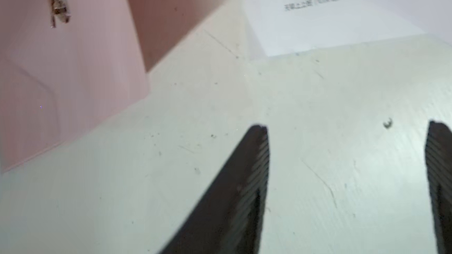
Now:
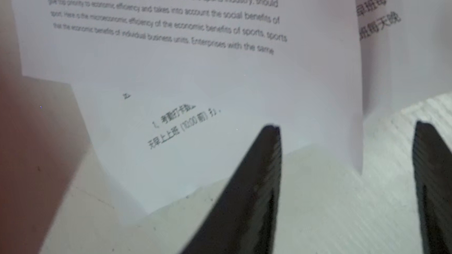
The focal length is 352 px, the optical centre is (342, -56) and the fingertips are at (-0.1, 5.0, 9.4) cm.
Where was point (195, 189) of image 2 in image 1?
[309, 49]
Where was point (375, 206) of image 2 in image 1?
[451, 90]
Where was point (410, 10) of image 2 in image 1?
out of view
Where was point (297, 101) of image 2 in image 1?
[423, 3]
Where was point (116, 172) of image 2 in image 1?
[253, 21]
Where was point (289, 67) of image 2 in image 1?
out of view
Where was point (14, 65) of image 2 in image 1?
out of view
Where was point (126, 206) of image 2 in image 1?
[252, 47]
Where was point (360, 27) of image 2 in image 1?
out of view
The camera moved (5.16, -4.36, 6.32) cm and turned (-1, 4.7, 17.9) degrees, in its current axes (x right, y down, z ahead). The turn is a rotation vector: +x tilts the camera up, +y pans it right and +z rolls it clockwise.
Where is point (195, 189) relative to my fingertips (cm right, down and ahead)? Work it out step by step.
In image 1: (309, 49)
Lens distortion: small
Without the rotation = (309, 49) rotated by (1, -4.7, -17.9) degrees = (313, 53)
Parallax in y = 53 - 189 = -136 px
Pixels from centre = 53 - (-56) = 109 px
Depth = (focal length * move down - pixels from centre * move ahead) / parallax = (352 * (-4.36) - 109 * 6.32) / (-136) = (-1534.72 - 688.88) / (-136) = -2223.6 / (-136) = 16.3 cm
Right of the camera: about -6.8 cm
Down from the camera: about 10.6 cm
Offset = (right, down, depth) - fingertips = (-6.8, 10.6, 16.3) - (-0.1, 5.0, 9.4) = (-6.7, 5.6, 6.9) cm
Would the fingertips close on that exact spot? no
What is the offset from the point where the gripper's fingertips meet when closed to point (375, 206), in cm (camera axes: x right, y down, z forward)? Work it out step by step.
In image 1: (451, 90)
Lens distortion: small
Without the rotation = (451, 90) rotated by (1, -4.7, -17.9) degrees = (457, 44)
Parallax in y = 44 - 206 = -162 px
Pixels from centre = 44 - (-56) = 100 px
Depth = (focal length * move down - pixels from centre * move ahead) / parallax = (352 * (-4.36) - 100 * 6.32) / (-162) = (-1534.72 - 632) / (-162) = -2166.72 / (-162) = 13.4 cm
Right of the camera: about 1.3 cm
Down from the camera: about 9.4 cm
Offset = (right, down, depth) - fingertips = (1.3, 9.4, 13.4) - (-0.1, 5.0, 9.4) = (1.4, 4.4, 4.0) cm
Would the fingertips close on that exact spot? no
